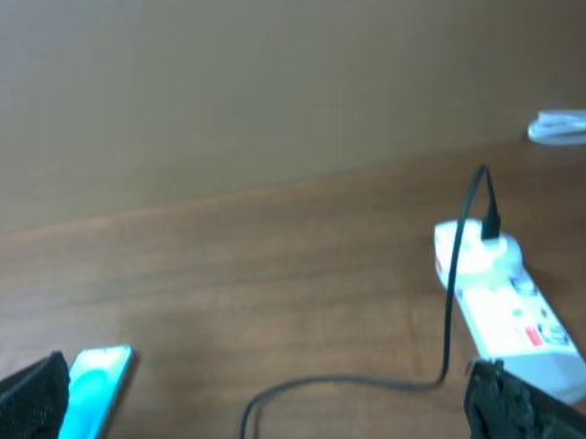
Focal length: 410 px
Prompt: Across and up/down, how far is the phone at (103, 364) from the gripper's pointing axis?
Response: 172 millimeters left, then 234 millimeters down

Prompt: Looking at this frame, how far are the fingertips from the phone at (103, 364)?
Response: around 386 millimeters

